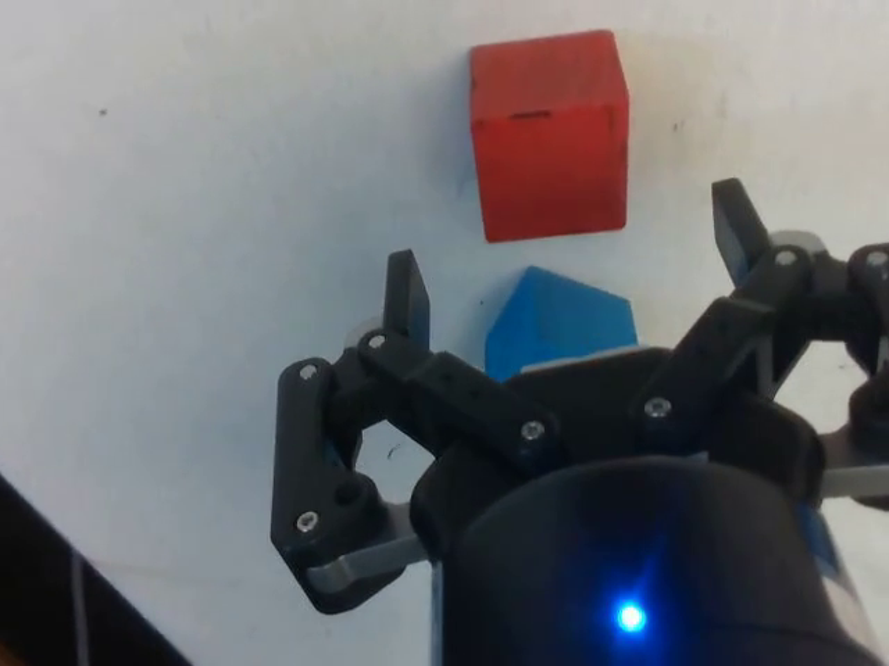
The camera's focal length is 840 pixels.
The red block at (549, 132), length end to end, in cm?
Probably 6.7 centimeters.
